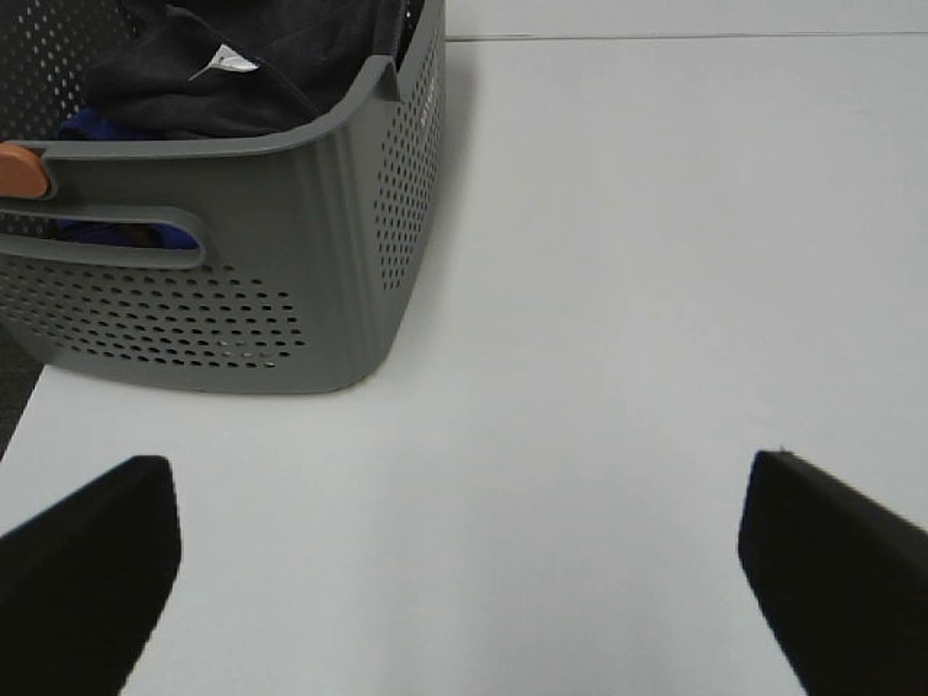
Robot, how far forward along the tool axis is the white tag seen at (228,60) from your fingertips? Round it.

34 centimeters or so.

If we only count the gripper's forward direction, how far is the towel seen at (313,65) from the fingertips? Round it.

Roughly 37 centimeters.

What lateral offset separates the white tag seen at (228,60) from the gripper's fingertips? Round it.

Just about 13 centimeters to the left.

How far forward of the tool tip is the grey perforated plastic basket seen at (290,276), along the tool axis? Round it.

It's 22 centimeters.

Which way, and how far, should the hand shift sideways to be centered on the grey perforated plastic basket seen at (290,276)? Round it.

Something like 8 centimeters to the left.

